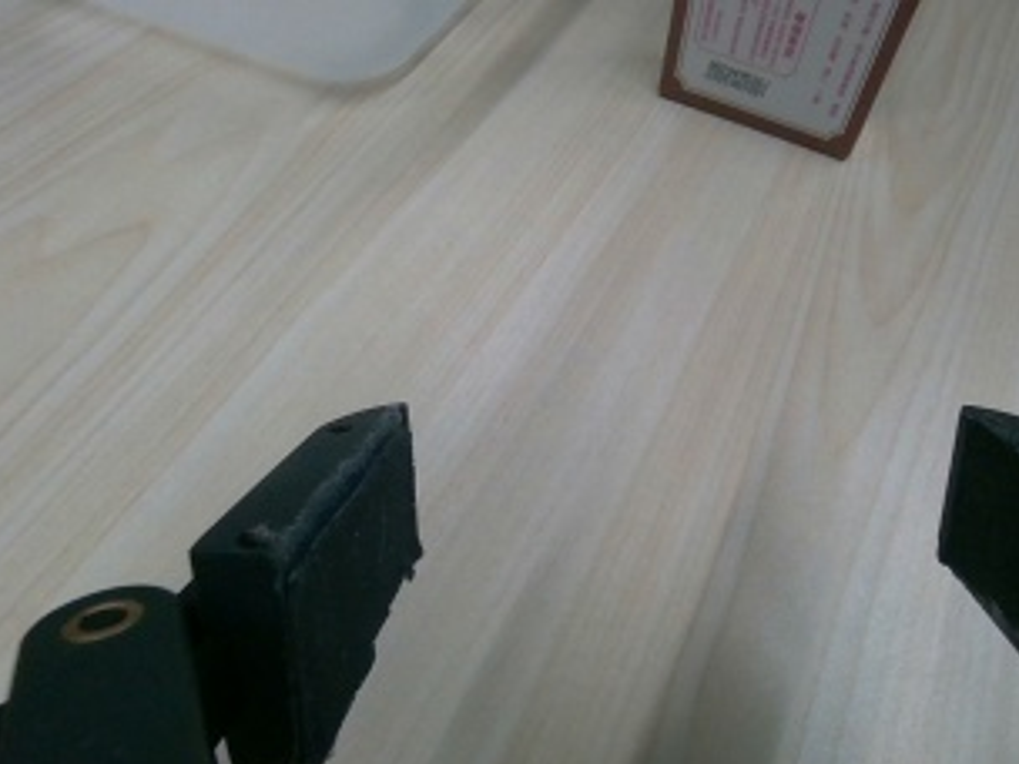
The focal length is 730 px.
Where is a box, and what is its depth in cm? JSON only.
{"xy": [775, 61], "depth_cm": 19.5}
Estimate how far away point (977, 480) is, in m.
0.08
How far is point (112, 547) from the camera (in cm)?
13.1
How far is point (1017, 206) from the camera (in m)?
0.20
